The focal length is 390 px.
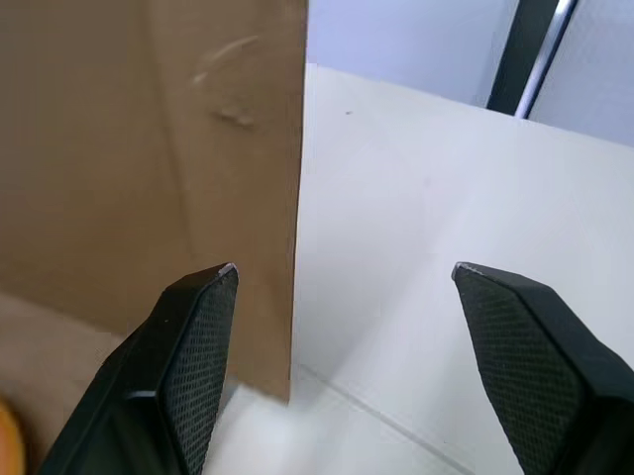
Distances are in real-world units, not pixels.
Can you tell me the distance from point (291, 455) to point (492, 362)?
0.15 metres

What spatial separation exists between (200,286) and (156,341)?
1.6 centimetres

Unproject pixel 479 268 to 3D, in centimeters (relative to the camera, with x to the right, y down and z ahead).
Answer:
(4.0, 0.7, 9.6)

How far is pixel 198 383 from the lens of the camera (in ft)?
0.23

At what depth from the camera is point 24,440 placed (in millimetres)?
191

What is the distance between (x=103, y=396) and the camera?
58 millimetres

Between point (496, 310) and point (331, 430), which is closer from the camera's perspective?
point (496, 310)

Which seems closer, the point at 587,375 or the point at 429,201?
the point at 587,375

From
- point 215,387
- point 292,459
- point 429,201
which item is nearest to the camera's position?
point 215,387

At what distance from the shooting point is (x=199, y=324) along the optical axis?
0.07 meters

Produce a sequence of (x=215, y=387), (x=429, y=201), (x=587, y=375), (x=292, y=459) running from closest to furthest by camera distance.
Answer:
1. (x=587, y=375)
2. (x=215, y=387)
3. (x=292, y=459)
4. (x=429, y=201)

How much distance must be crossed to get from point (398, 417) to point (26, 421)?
19.7 cm

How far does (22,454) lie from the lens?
18.2 centimetres

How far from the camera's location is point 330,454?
0.20 m

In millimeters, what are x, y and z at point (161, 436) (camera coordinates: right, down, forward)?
(-24, 31, 60)

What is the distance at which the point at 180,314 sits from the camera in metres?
0.07

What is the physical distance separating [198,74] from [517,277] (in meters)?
0.09

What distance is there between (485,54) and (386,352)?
2.168 ft

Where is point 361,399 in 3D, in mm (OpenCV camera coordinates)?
(24, 93, 225)

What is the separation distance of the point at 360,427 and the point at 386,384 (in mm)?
30

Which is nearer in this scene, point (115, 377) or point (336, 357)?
point (115, 377)

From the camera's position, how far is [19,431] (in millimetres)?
191

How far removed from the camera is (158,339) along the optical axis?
0.213 ft
